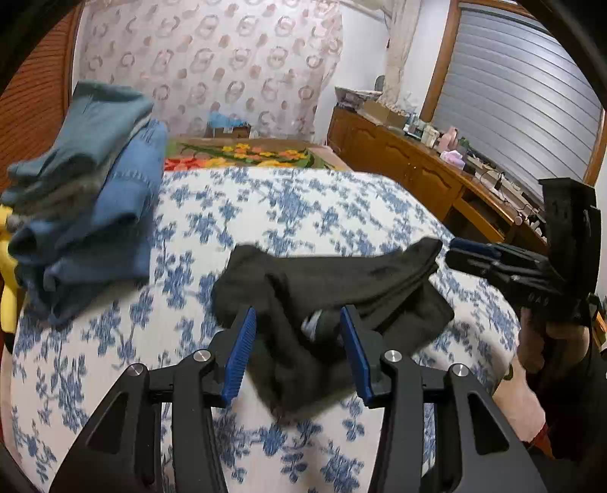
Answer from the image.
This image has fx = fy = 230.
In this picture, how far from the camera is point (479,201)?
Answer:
Approx. 104.2 centimetres
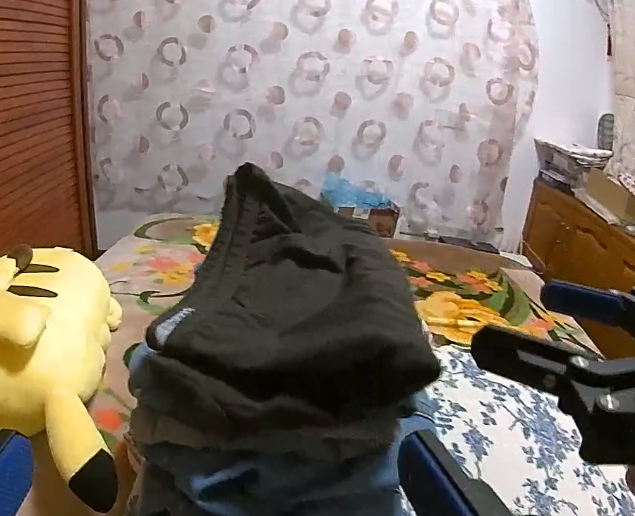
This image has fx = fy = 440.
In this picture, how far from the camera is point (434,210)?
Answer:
Approx. 214.3 centimetres
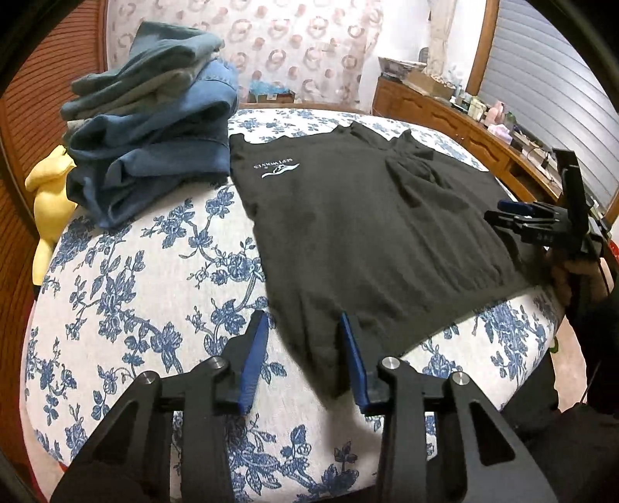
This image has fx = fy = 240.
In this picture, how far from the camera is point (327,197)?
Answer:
Approx. 19.2 centimetres
